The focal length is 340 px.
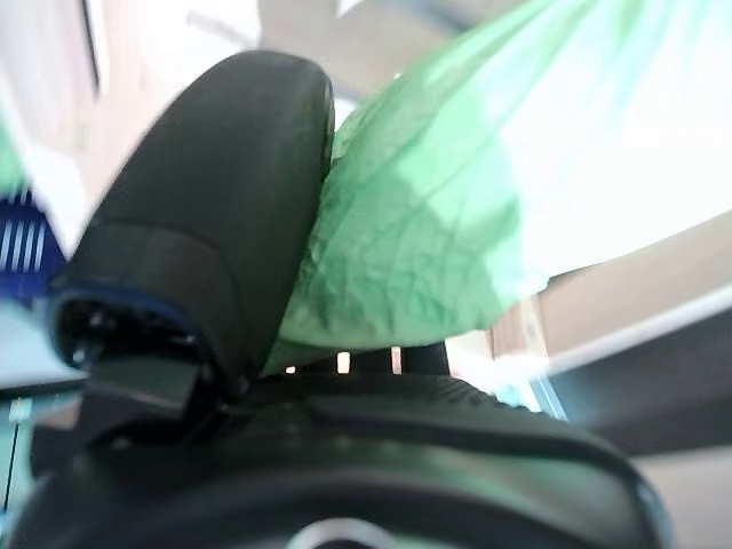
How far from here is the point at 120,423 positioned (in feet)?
0.168

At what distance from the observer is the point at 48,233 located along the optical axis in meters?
0.562

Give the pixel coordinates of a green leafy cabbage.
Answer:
[458,207]

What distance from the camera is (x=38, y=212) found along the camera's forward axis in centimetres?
56.3

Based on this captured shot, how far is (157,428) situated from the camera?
0.169 ft
